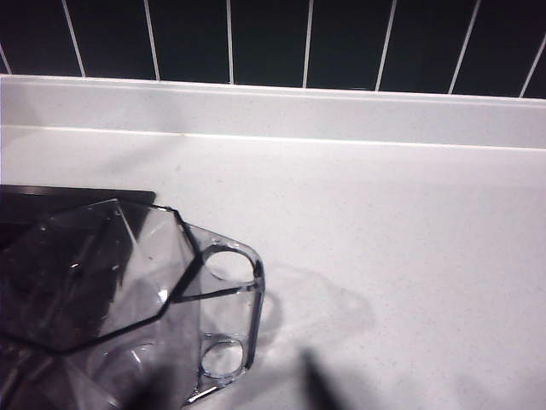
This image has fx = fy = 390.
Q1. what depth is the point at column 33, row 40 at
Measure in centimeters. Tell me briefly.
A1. It's roughly 38.7cm from the lens.

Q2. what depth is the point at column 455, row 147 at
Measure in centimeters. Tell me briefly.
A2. It's roughly 43.8cm from the lens.

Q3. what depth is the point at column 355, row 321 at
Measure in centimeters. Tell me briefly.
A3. It's roughly 25.5cm from the lens.

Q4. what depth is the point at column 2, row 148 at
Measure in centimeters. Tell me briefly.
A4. It's roughly 40.0cm from the lens.

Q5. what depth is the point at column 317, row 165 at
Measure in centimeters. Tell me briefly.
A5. It's roughly 40.0cm from the lens.

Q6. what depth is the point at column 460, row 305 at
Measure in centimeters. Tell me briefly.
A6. It's roughly 26.7cm from the lens.

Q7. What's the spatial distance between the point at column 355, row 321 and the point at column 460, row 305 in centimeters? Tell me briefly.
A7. About 7.6cm.

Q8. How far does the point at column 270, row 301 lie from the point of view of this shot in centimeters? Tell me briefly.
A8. Roughly 26.5cm.

